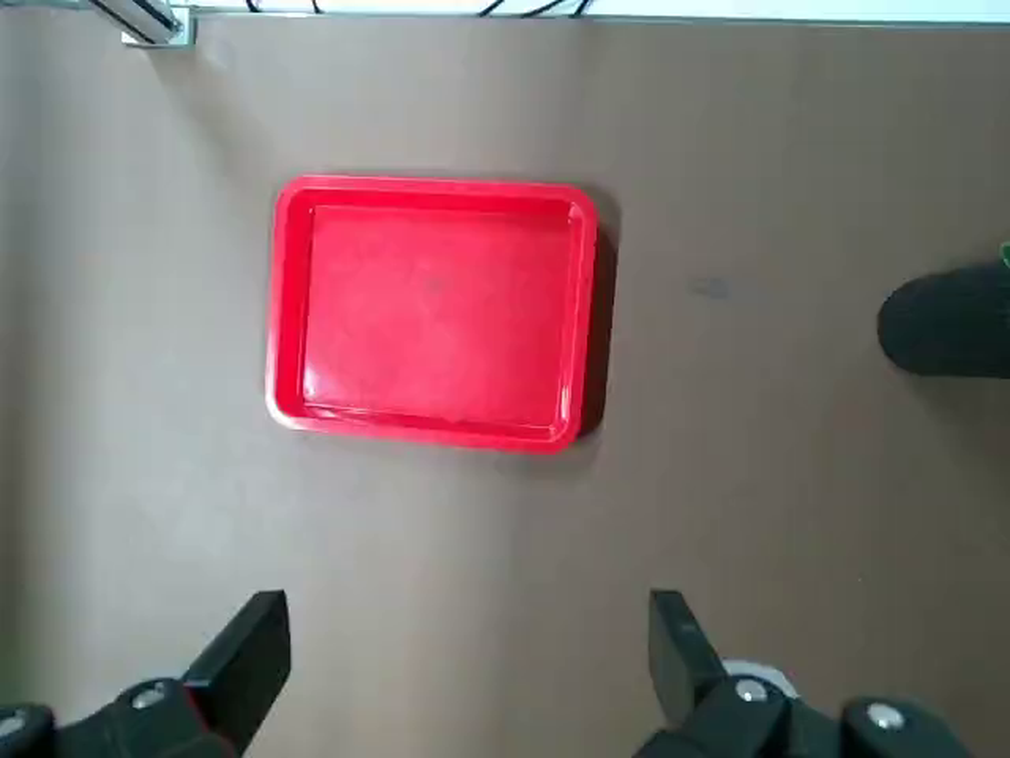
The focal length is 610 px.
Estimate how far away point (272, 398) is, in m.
0.645
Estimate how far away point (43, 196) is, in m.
0.703
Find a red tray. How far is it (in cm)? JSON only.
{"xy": [430, 299], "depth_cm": 64.5}
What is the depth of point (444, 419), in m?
0.648
